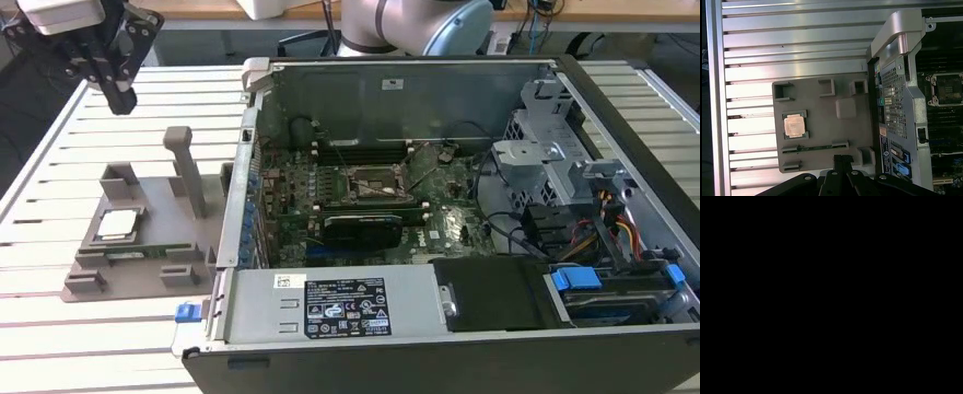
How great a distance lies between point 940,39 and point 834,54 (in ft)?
0.701

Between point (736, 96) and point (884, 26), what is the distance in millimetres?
342

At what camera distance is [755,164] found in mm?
367

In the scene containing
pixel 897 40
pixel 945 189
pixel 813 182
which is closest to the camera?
pixel 813 182

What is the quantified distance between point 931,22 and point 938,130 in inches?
9.79

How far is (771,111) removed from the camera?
0.372m

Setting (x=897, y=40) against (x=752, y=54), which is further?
(x=752, y=54)

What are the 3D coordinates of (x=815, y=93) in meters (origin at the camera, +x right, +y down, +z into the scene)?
(-0.038, -0.017, 0.368)

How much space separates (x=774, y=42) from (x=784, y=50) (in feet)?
0.105

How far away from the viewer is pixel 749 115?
373mm

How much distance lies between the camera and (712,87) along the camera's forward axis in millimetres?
369

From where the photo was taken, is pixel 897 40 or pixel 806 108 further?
pixel 806 108

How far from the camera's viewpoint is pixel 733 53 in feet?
1.232

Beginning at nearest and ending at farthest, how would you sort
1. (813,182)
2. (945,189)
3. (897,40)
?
(813,182) → (897,40) → (945,189)

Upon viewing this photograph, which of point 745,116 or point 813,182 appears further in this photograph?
point 745,116

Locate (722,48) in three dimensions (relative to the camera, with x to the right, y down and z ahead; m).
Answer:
(-0.256, -0.122, 0.374)

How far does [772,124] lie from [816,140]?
10.7cm

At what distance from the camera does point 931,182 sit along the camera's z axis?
0.204 meters

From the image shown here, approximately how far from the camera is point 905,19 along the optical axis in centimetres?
21.3

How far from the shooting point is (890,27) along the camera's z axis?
226mm

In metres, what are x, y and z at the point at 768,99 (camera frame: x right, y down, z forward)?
(-0.146, -0.002, 0.373)

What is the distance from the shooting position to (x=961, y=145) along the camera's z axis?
1.167ft

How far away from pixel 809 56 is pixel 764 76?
4.57 inches
